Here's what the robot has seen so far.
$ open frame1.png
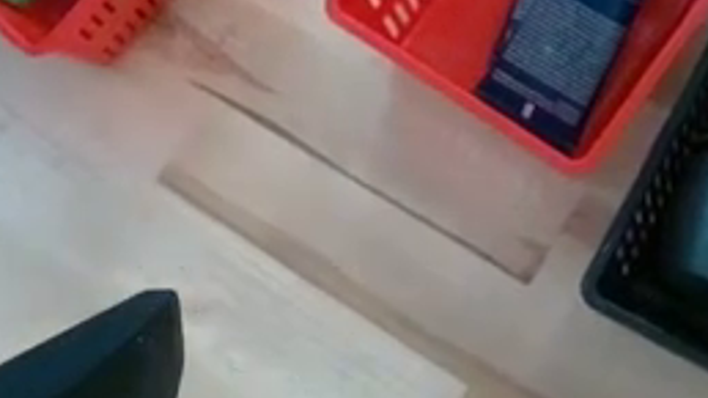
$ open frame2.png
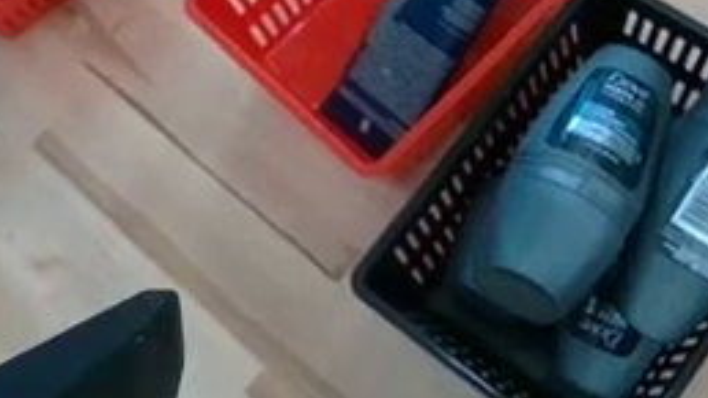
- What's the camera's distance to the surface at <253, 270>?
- Maybe 14.8 in.
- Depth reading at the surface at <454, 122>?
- Depth: 14.0 in.
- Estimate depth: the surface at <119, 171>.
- The surface at <119, 171> sits about 15.9 in away.
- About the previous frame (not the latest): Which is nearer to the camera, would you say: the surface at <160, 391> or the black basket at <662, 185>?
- It looks like the surface at <160, 391> is nearer.
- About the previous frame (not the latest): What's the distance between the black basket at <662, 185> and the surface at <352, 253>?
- ~4.8 in
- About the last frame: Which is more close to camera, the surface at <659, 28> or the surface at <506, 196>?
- I'd say the surface at <506, 196>.
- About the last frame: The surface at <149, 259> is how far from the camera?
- Somewhere near 15.2 in.
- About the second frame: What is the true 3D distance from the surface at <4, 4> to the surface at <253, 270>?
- ~6.6 in
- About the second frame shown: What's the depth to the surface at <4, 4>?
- Looks like 16.1 in.
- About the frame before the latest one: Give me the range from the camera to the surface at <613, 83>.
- The depth is 13.2 in.
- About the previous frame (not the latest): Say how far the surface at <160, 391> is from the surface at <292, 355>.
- It comes to 9.9 in.
